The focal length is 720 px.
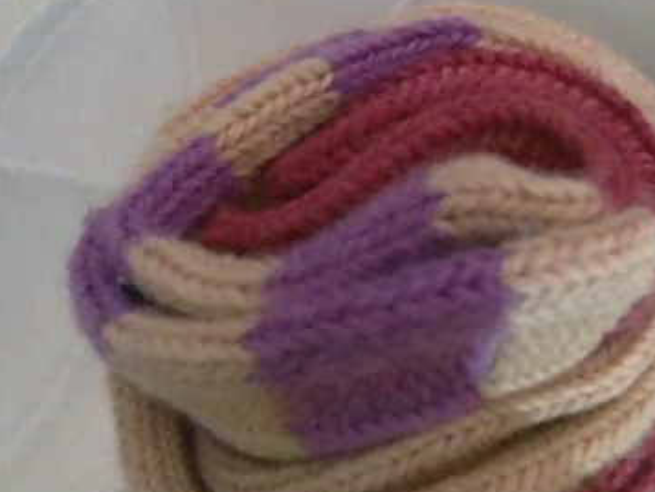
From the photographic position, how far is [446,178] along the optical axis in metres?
0.052

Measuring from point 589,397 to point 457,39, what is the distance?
0.100 ft

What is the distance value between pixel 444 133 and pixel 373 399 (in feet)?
0.069

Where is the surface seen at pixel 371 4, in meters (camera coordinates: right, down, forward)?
(0.010, -0.056, 0.167)

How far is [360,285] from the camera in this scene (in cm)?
5.1

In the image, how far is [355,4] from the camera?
168 millimetres

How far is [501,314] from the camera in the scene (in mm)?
47

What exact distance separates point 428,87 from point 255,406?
0.028 metres

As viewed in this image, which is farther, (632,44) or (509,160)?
(632,44)

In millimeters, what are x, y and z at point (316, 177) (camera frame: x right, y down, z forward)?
(-1, -6, 59)

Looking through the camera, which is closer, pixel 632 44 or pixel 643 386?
pixel 643 386

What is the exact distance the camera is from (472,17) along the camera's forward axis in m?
0.059

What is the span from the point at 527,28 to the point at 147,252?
0.036 meters

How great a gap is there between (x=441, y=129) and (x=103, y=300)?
0.029 meters

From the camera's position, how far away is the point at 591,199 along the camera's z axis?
0.051 meters

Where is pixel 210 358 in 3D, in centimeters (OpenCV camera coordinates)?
(-0.8, 0.8, 5.2)

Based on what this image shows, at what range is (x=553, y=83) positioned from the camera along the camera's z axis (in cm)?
5.7

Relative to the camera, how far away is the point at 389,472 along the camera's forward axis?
50mm

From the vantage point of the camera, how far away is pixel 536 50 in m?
0.058
